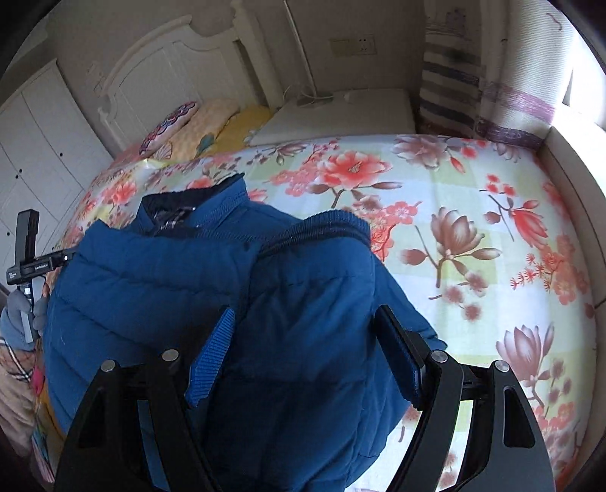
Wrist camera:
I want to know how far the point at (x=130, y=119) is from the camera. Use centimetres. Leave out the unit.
112.8
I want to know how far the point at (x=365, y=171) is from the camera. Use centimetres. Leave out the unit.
25.2
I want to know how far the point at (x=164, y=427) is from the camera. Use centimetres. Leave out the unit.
4.0
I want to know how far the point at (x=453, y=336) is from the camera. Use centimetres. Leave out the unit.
13.4
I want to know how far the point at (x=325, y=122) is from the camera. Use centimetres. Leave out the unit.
66.5
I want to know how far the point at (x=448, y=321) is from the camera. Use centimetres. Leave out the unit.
14.2
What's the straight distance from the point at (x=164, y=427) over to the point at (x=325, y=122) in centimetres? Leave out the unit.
78.0
